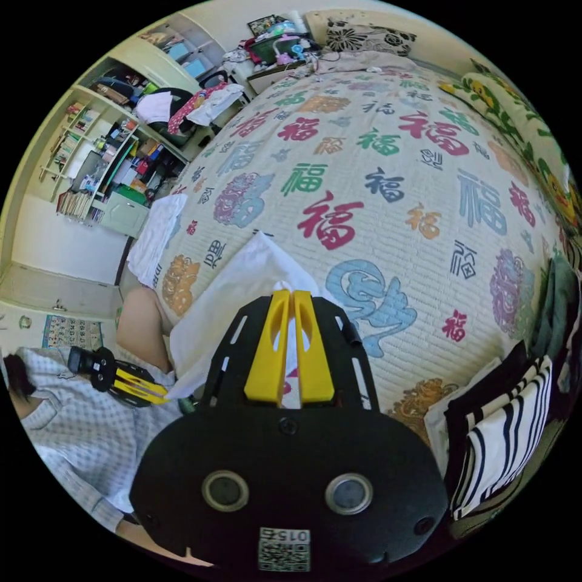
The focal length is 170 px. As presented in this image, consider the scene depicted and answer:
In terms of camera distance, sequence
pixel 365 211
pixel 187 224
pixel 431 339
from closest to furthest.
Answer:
pixel 431 339 → pixel 365 211 → pixel 187 224

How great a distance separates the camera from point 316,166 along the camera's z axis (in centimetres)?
34.3

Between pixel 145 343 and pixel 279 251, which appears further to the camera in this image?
pixel 145 343

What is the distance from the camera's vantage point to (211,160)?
0.538m

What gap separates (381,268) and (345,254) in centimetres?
6.8

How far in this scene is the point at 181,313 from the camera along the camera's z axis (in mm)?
444

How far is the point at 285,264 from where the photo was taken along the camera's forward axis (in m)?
0.330

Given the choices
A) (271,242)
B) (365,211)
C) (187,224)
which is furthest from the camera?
(187,224)

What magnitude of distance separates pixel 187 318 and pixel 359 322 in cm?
42.4

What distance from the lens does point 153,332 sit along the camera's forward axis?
469mm

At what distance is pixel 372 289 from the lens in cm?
26.6

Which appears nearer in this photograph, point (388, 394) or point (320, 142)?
point (388, 394)

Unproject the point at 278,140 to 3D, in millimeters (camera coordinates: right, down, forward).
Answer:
(-33, -487, 410)

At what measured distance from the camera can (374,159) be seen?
28.7 centimetres

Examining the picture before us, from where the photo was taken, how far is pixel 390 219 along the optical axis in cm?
26.6

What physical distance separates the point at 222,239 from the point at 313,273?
0.877 feet

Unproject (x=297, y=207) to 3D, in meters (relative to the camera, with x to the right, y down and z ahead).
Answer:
(0.018, -0.189, 0.344)

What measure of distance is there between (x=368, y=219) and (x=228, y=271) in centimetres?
32.2

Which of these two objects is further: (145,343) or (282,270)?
(145,343)

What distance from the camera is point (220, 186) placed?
0.465 m

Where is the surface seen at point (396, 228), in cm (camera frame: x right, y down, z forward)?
(19.6, -11.7, 26.0)

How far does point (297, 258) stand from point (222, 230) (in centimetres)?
24.3

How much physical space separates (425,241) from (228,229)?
44.4cm
